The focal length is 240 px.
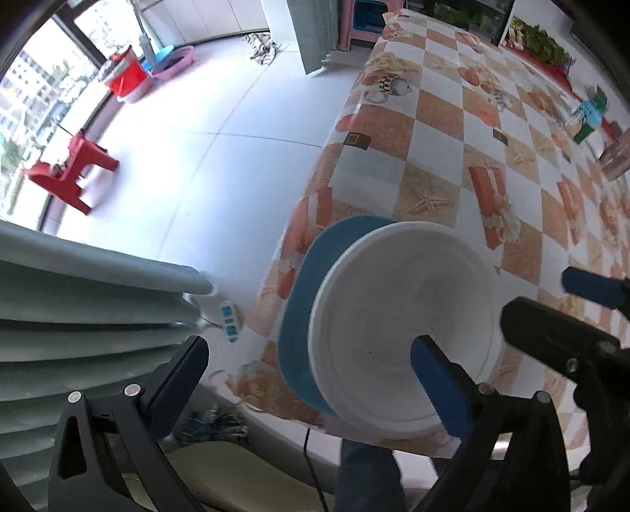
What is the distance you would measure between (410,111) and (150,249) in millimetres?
1023

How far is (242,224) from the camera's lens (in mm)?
816

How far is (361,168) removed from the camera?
0.176 meters

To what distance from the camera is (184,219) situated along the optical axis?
855mm

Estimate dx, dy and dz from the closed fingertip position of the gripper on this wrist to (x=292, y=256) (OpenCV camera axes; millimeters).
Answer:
(-13, -43, 45)

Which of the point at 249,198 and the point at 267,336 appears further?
the point at 249,198

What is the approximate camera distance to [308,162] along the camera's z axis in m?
0.830

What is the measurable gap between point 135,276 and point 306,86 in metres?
1.069

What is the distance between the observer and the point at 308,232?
6.82 inches

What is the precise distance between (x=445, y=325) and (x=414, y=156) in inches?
5.34

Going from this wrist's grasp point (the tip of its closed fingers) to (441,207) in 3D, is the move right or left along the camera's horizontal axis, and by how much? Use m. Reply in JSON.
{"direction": "right", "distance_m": 0.103}

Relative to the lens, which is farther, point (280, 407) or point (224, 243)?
point (224, 243)

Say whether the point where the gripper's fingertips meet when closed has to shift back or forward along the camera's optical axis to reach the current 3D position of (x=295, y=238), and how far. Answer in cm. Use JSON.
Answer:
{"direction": "forward", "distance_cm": 4.6}

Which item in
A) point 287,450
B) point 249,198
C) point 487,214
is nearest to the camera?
point 487,214

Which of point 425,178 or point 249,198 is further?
point 249,198

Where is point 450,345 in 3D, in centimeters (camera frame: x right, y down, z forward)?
(10.1, 5.5, 14.8)

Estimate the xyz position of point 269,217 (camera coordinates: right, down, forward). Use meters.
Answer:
(-0.136, -0.171, 0.807)

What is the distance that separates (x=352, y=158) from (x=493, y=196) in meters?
0.133

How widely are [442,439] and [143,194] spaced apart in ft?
4.239

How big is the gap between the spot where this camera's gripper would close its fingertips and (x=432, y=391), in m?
0.072

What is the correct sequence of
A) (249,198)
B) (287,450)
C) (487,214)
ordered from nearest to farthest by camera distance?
1. (487,214)
2. (287,450)
3. (249,198)

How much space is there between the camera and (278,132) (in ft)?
2.869

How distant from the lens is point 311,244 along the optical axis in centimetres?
16.9

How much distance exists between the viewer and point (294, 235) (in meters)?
0.177

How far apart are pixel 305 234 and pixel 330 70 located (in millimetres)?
1236

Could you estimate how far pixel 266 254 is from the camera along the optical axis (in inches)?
30.94

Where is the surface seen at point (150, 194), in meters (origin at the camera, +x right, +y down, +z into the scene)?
(-0.736, -0.341, 0.911)
